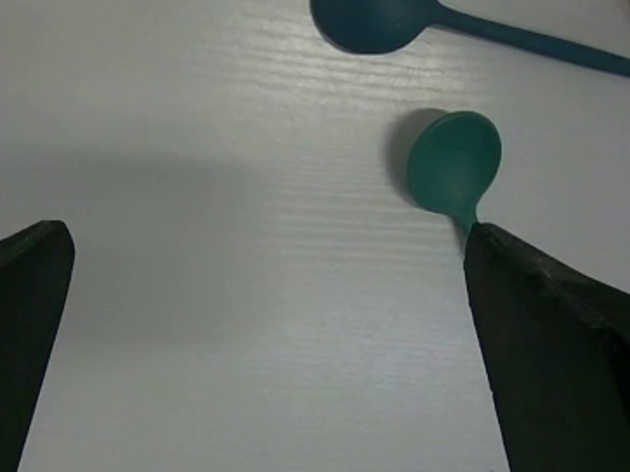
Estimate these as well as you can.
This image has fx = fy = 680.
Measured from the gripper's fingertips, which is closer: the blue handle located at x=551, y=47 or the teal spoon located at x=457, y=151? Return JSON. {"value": "teal spoon"}
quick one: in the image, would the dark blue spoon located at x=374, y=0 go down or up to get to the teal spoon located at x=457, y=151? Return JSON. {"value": "down"}
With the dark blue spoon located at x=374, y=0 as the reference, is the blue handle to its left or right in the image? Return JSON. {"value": "right"}
